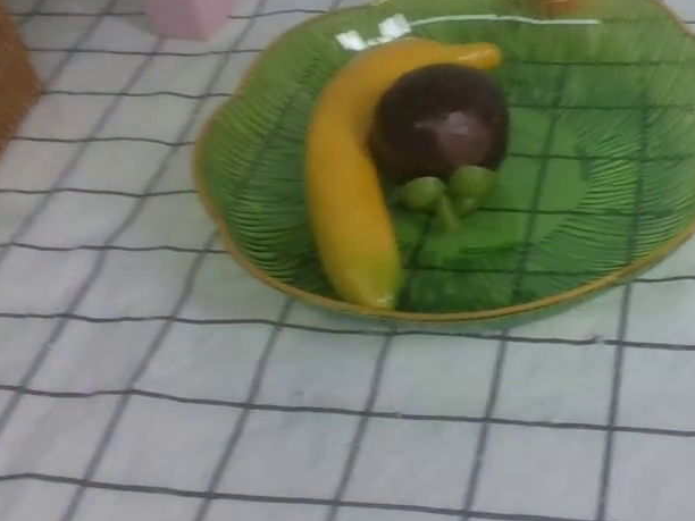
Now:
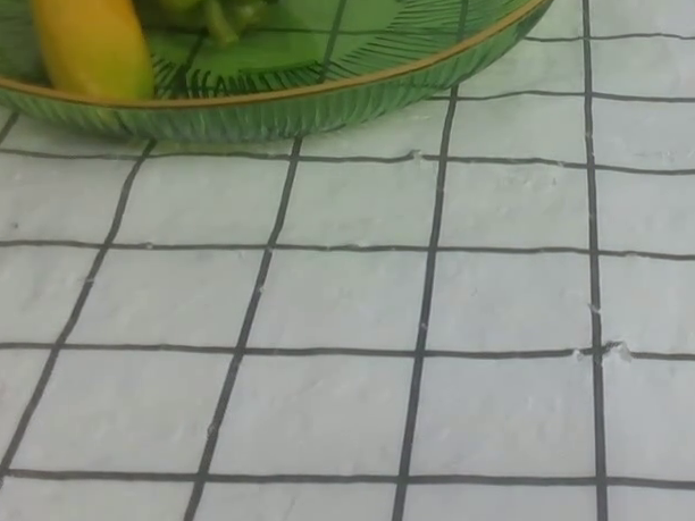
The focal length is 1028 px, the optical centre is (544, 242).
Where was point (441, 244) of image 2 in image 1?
[617, 424]
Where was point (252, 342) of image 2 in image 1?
[475, 506]
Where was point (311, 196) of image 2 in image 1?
[517, 375]
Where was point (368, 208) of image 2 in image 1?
[559, 387]
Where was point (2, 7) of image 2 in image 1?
[277, 191]
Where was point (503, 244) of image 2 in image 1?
[666, 427]
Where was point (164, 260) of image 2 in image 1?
[408, 429]
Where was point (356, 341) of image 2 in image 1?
[551, 510]
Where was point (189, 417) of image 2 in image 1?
out of view
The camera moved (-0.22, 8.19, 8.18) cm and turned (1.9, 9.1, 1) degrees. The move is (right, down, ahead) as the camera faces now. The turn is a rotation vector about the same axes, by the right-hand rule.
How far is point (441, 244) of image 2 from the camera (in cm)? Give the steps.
In image 1: (617, 424)
Lens distortion: small
Corrected for the turn = (617, 424) rotated by (-1.9, -9.1, -1) degrees = (457, 460)
Disparity in y = 460 − 244 = 216 px
Pixels from centre = 460 − 242 = 218 px
Depth = (focal length × move down − pixels from centre × move ahead) / disparity = (1028 × 8.19 − 218 × 8.18) / 216 = (8419.32 − 1783.24) / 216 = 6636.08 / 216 = 30.7 cm
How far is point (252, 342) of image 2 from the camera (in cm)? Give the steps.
In image 1: (475, 506)
Lens distortion: small
Corrected for the turn = (475, 506) rotated by (-1.9, -9.1, -1) degrees = (311, 552)
Disparity in y = 552 − 342 = 210 px
Pixels from centre = 552 − 242 = 310 px
Depth = (focal length × move down − pixels from centre × move ahead) / disparity = (1028 × 8.19 − 310 × 8.18) / 210 = (8419.32 − 2535.8) / 210 = 5883.52 / 210 = 28.0 cm
